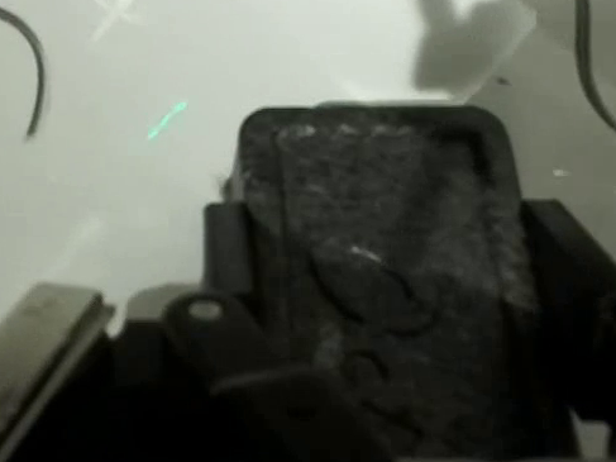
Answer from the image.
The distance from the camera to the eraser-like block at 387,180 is 6.4 inches.
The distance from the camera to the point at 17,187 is 7.4 inches.
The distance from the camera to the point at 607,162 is 8.9 inches.
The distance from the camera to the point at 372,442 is 3.7 inches.
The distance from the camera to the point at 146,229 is 7.5 inches.
